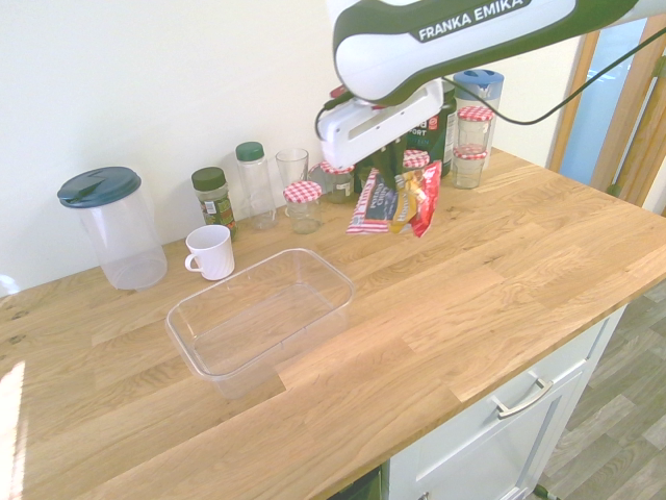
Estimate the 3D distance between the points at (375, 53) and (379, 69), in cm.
1.4
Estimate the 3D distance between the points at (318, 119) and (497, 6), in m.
0.279
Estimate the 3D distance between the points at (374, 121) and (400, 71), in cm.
20.0
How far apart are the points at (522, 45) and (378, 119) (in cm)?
27.9
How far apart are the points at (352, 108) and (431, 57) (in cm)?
20.9
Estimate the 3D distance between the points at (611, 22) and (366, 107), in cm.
30.6
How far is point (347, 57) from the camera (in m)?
0.395
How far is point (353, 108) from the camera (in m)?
0.555
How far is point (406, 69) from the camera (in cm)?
37.4
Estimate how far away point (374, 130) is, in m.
0.583
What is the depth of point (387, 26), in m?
0.359
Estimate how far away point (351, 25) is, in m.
0.381
